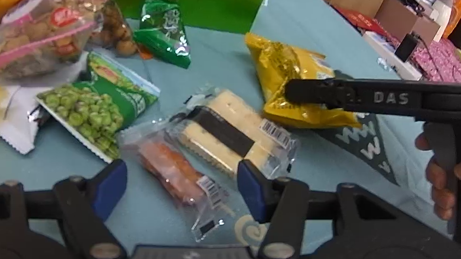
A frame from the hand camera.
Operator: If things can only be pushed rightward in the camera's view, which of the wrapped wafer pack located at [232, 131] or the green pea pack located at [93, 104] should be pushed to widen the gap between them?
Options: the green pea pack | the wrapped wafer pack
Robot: the wrapped wafer pack
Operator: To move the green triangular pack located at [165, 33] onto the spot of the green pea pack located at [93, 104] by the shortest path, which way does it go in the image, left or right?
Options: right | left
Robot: left
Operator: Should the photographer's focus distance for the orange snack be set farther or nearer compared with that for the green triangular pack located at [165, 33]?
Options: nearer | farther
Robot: nearer
